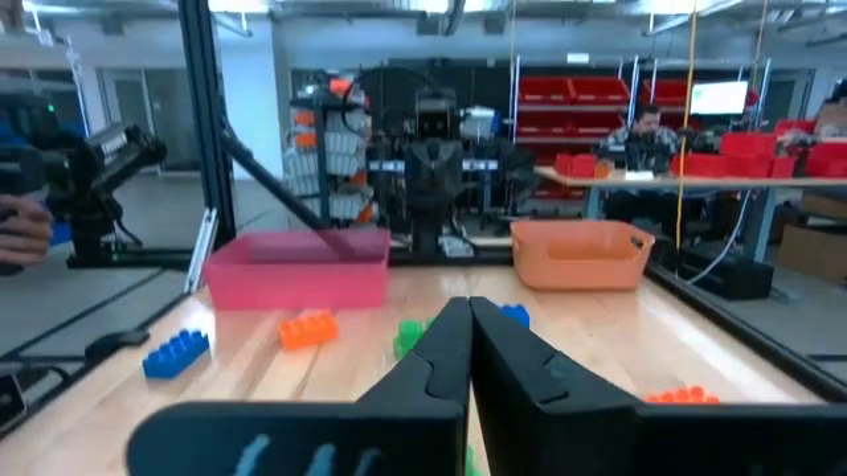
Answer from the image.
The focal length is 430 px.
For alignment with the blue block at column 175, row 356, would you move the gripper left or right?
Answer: left
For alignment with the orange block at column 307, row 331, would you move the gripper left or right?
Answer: left
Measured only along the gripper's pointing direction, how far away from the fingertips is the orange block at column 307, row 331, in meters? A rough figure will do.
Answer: 0.32 meters
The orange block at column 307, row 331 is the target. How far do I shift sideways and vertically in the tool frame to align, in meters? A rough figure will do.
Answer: left by 0.15 meters; down by 0.21 meters
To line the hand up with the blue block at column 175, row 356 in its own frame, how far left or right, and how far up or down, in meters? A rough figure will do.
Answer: left by 0.26 meters; down by 0.20 meters
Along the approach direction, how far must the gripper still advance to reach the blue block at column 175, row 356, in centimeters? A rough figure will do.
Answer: 26 centimeters
